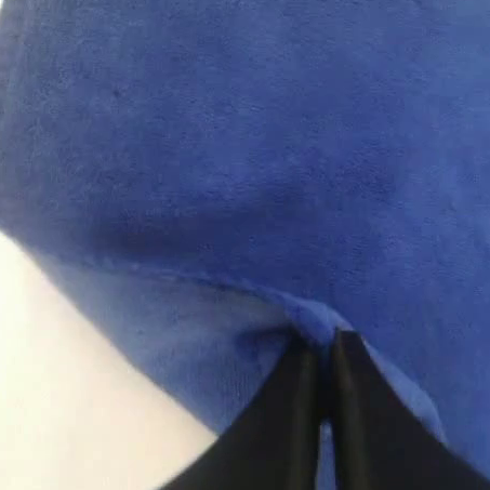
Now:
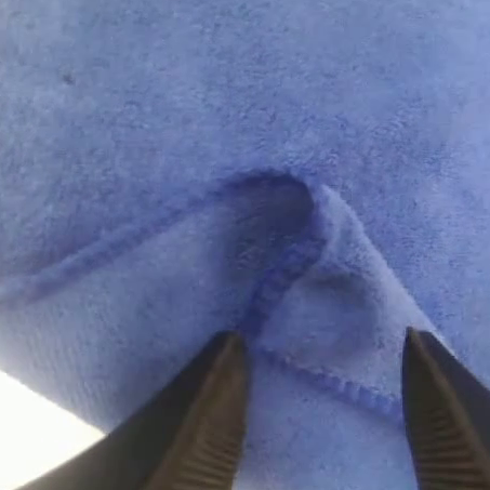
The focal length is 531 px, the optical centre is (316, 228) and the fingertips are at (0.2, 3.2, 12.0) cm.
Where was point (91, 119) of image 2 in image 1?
[128, 125]
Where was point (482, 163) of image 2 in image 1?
[423, 199]
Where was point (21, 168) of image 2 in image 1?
[73, 152]
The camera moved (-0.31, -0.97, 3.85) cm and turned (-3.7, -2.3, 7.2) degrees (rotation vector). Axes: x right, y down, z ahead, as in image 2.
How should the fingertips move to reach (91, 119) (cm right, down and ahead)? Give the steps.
Match in image 1: (128, 125)
Lens distortion: small
Without the rotation = (128, 125) rotated by (3.7, 2.3, -7.2) degrees = (136, 114)
Shift in x = 136 − 91 = 45 px
Pixels from centre = 136 − 316 = -180 px
Depth = (focal length × move right − pixels from centre × move ahead) / shift = (531 × (-0.31) − (-180) × 3.85) / 45 = (-164.61 − (-693)) / 45 = 528.39 / 45 = 11.7 cm
Right of the camera = (x − centre x) × depth / focal length = (91 − 316) × 11.7 / 531 = -5.0 cm
Down from the camera = (y − centre y) × depth / focal length = (119 − 228) × 11.7 / 531 = -2.4 cm
Offset = (right, down, depth) − fingertips = (-5.0, -2.4, 11.7) − (0.2, 3.2, 12.0) = (-5.2, -5.6, -0.3) cm
Would closing now pinch that exact spot? no
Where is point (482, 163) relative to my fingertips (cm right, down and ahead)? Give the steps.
Match in image 1: (423, 199)
Lens distortion: small
Without the rotation = (423, 199) rotated by (3.7, 2.3, -7.2) degrees = (439, 149)
Shift in x = 439 − 482 = -43 px
Pixels from centre = 439 − 316 = 123 px
Depth = (focal length × move right − pixels from centre × move ahead) / shift = (531 × (-0.31) − 123 × 3.85) / (-43) = (-164.61 − 473.55) / (-43) = -638.16 / (-43) = 14.8 cm
Right of the camera = (x − centre x) × depth / focal length = (482 − 316) × 14.8 / 531 = 4.6 cm
Down from the camera = (y − centre y) × depth / focal length = (163 − 228) × 14.8 / 531 = -1.8 cm
Offset = (right, down, depth) − fingertips = (4.6, -1.8, 14.8) − (0.2, 3.2, 12.0) = (4.4, -5.0, 2.8) cm
Would closing now pinch that exact spot? no
